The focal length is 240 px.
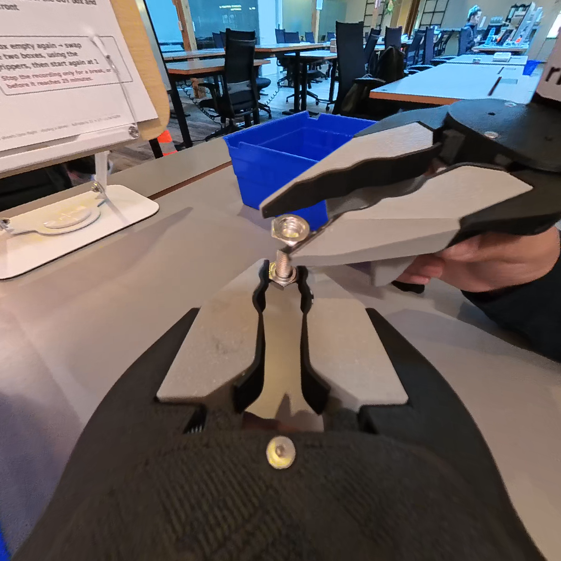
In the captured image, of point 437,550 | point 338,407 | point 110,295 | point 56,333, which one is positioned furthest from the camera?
point 110,295

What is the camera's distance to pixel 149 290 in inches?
10.97

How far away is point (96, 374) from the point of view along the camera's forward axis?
0.685 ft

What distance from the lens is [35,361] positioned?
0.717 feet

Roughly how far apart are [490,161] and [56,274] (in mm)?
420

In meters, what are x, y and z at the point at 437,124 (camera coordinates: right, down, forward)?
(0.085, -0.085, 0.132)

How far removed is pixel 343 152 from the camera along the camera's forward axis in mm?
122

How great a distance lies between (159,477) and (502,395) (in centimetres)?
25.2

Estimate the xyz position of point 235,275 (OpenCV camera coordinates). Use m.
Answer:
(-0.055, -0.007, 0.295)

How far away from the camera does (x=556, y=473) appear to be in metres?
0.15

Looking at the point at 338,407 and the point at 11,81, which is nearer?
the point at 338,407

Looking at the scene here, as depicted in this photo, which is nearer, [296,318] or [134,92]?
[296,318]

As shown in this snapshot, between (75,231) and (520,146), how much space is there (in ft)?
1.58

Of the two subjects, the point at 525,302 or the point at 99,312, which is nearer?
the point at 525,302

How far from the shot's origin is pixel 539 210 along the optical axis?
0.09 m

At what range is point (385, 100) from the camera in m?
1.79

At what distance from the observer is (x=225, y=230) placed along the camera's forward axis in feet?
1.19

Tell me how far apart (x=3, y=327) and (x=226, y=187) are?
361 mm

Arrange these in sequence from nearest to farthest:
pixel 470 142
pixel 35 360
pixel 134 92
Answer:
1. pixel 470 142
2. pixel 35 360
3. pixel 134 92

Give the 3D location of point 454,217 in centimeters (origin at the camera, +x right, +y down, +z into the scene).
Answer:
(6.5, -2.4, 9.0)

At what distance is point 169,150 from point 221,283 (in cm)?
177.9

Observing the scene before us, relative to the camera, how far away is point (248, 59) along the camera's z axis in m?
2.49

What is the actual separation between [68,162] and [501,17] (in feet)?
25.00
